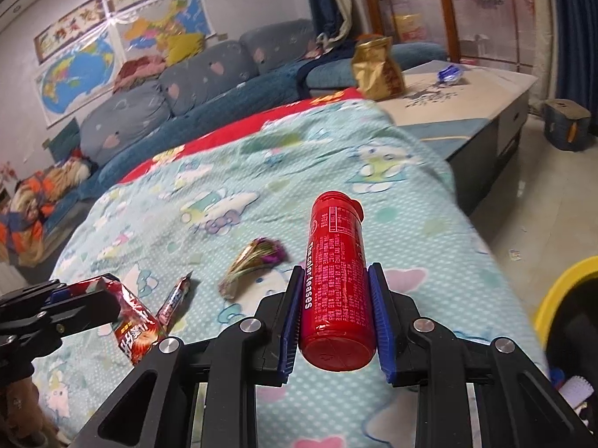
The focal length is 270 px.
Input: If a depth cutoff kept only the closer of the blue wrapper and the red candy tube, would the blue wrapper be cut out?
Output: yes
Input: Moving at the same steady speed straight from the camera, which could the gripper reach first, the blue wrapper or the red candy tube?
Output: the red candy tube
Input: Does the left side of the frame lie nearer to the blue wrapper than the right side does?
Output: no
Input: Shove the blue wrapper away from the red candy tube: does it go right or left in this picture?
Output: right
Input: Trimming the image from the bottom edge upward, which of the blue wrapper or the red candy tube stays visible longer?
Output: the blue wrapper
